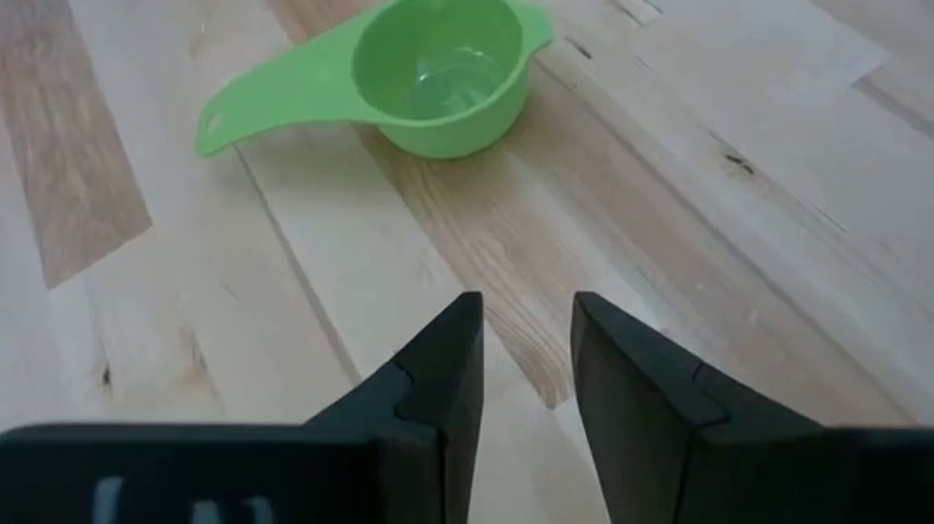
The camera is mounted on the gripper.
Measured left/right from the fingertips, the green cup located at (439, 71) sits 2.7 cm left.
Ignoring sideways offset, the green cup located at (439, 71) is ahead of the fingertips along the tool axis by 13.0 cm.
